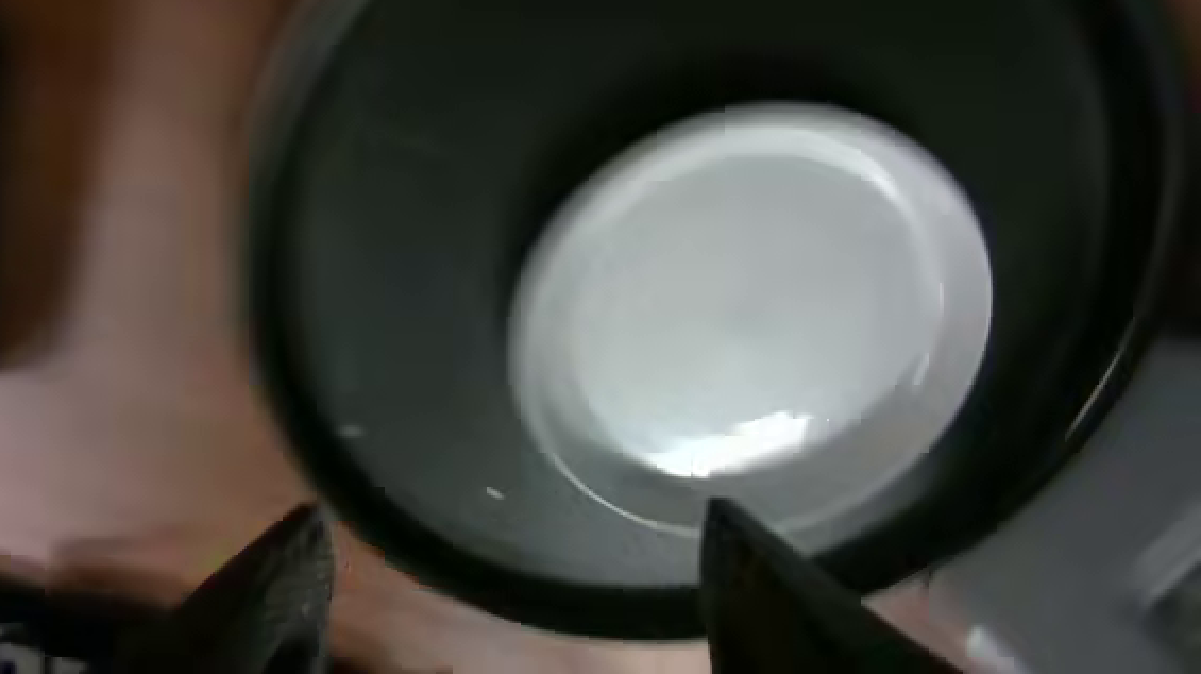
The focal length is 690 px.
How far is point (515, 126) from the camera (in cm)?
24.9
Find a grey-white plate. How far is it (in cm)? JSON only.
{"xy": [755, 292], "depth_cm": 27.1}
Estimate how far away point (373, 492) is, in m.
0.312
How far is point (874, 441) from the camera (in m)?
0.304
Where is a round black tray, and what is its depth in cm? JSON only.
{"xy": [392, 334], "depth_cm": 28.5}
